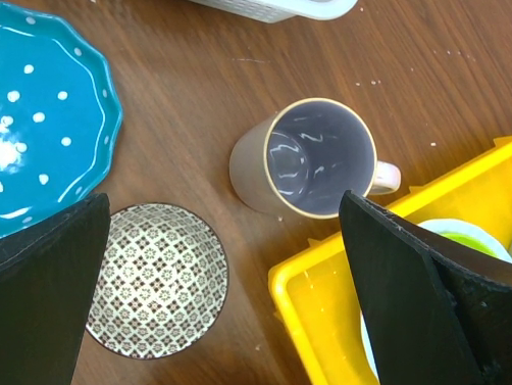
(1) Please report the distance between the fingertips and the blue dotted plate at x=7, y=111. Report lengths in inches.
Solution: 10.8in
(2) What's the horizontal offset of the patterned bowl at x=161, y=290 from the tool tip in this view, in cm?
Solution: Left by 4.9cm
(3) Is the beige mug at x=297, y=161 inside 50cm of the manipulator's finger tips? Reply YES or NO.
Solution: YES
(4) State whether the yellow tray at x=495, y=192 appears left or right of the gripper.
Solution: Right
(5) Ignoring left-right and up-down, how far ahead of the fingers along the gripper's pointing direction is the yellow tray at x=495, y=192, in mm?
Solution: 170mm
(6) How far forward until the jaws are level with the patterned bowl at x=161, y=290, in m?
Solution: 0.033m
